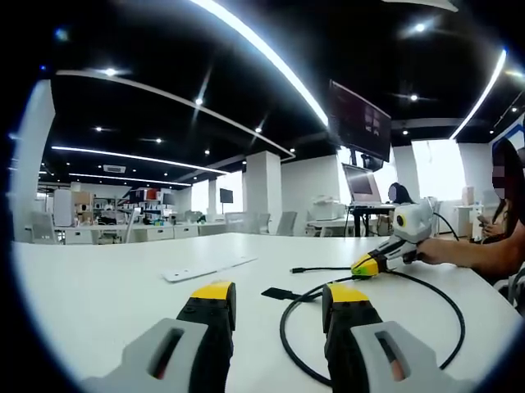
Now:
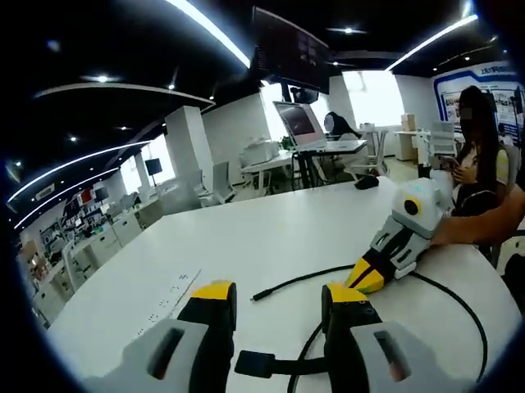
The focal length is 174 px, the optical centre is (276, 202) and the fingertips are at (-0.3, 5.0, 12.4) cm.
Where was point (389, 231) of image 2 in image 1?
[389, 241]
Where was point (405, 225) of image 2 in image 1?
[400, 237]
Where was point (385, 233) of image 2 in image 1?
[386, 242]
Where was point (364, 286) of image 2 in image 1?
[361, 268]
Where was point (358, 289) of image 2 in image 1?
[356, 272]
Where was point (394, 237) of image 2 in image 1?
[392, 244]
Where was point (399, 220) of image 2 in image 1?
[397, 234]
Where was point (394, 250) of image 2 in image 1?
[392, 250]
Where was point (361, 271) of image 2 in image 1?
[362, 260]
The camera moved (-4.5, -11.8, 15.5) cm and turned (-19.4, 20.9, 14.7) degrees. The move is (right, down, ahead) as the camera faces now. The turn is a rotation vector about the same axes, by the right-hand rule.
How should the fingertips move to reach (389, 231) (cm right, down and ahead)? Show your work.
In image 1: (389, 241)
Lens distortion: too large to triangulate
Estimated depth ≈ 20.7 cm
Right of the camera ≈ 16.0 cm
Down from the camera ≈ 4.1 cm
From the fingertips = (right, down, depth) - fingertips = (16.0, 4.1, 20.7) - (-0.3, 5.0, 12.4) = (16.3, -0.9, 8.3) cm
If I closed now, would that point be between the fingertips? no
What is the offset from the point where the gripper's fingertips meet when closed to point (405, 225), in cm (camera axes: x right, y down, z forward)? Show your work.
In image 1: (400, 237)
Lens distortion: too large to triangulate
Estimated depth ≈ 19.3 cm
Right of the camera ≈ 18.1 cm
Down from the camera ≈ 3.3 cm
From the fingertips = (right, down, depth) - fingertips = (18.1, 3.3, 19.3) - (-0.3, 5.0, 12.4) = (18.4, -1.7, 6.9) cm
If I closed now, would that point be between the fingertips? no
